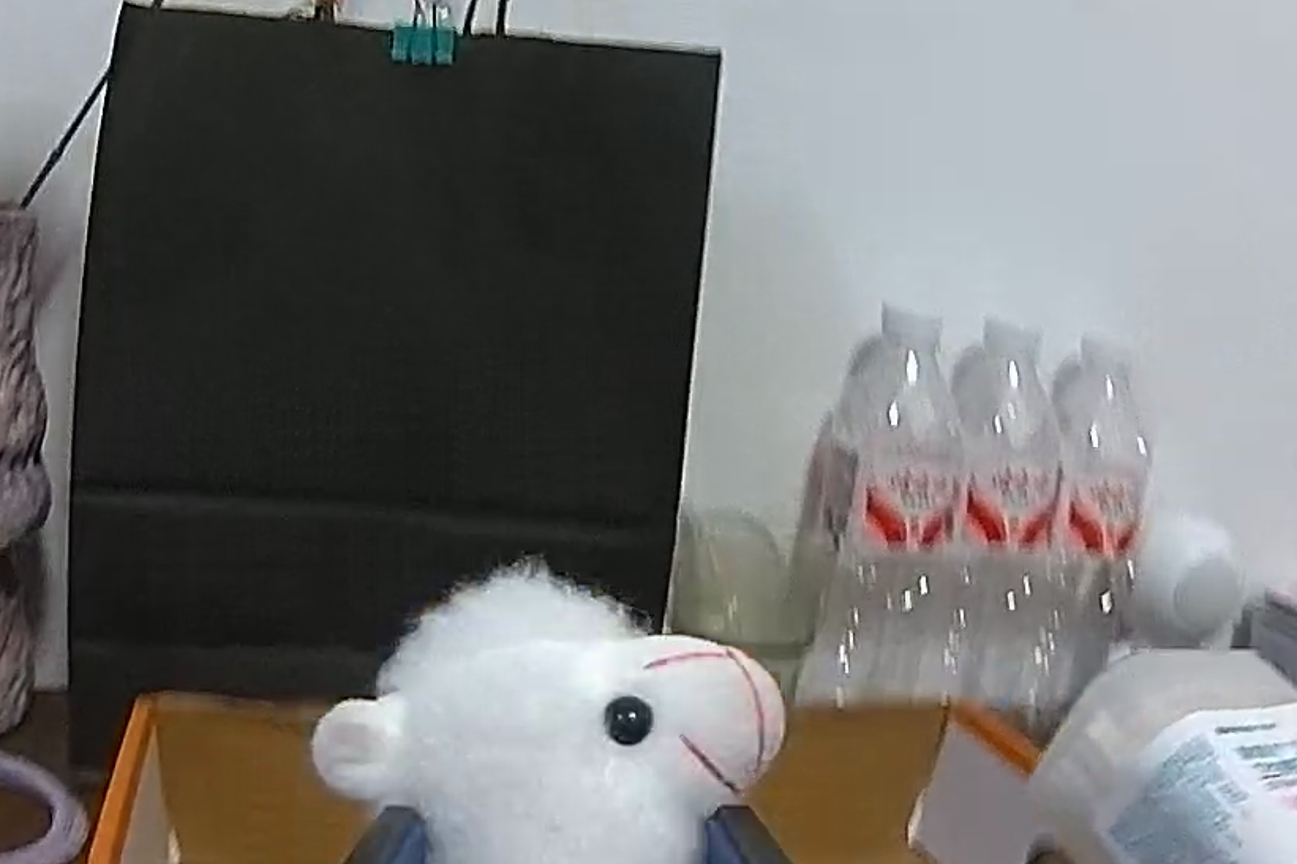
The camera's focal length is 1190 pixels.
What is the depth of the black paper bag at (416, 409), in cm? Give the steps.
Actual span ≈ 24.7 cm
Edge pixels: (75, 382), (686, 431)
Span in the image = √((686 − 75)² + (431 − 382)²) = 613 px
Distance from the camera = focal length × actual span ÷ span in the image = 1190 × 24.7 ÷ 613 = 47.9 cm
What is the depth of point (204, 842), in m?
0.41
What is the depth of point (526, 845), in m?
0.14
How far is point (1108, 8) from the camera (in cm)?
57.7
